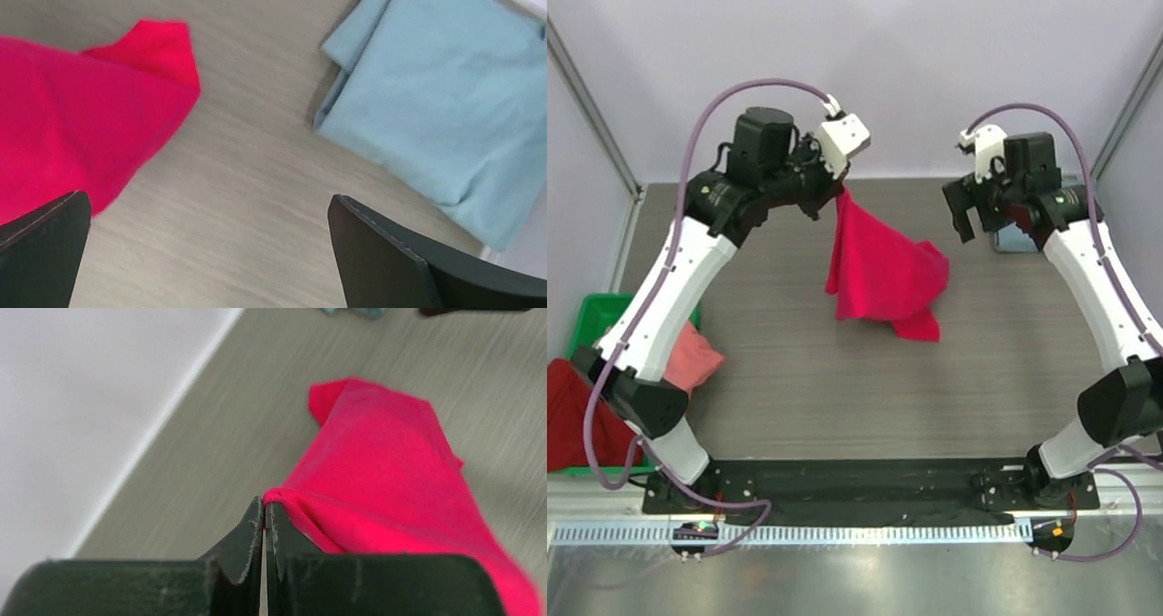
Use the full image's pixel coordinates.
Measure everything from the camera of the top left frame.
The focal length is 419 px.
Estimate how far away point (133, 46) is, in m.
0.400
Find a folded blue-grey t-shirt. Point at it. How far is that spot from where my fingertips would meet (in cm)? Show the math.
Where the fingertips would meet: at (206, 201), depth: about 14.9 cm
Folded blue-grey t-shirt: at (443, 77), depth: about 41.6 cm
Forward = object depth - fingertip depth = 41.6 - 14.9 = 26.7 cm
Right of the fingertips: about 23.3 cm
Down from the fingertips: about -9.1 cm
Distance = sqrt(forward^2 + right^2 + down^2) = sqrt(26.7^2 + 23.3^2 + (-9.1)^2) = 36.6 cm
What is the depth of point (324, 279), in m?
0.432
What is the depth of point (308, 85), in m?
0.430
